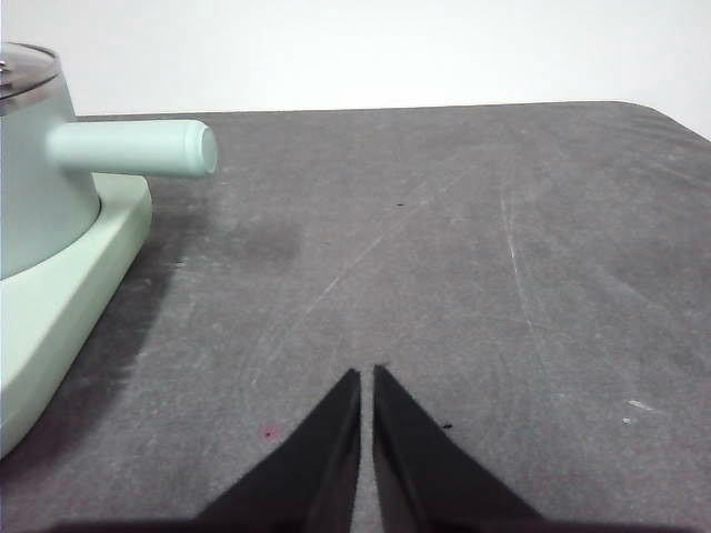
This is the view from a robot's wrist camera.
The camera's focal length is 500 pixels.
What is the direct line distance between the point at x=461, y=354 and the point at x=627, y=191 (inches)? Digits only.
11.4
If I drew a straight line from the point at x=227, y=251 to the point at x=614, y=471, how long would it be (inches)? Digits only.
11.5
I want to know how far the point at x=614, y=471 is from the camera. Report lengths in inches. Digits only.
9.1
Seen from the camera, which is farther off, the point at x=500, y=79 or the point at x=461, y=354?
point at x=500, y=79
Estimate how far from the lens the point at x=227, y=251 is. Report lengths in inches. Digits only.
15.3
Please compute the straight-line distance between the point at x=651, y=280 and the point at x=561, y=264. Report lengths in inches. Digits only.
2.4
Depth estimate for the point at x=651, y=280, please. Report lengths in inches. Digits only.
14.1
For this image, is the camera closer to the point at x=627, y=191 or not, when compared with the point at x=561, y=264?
No.
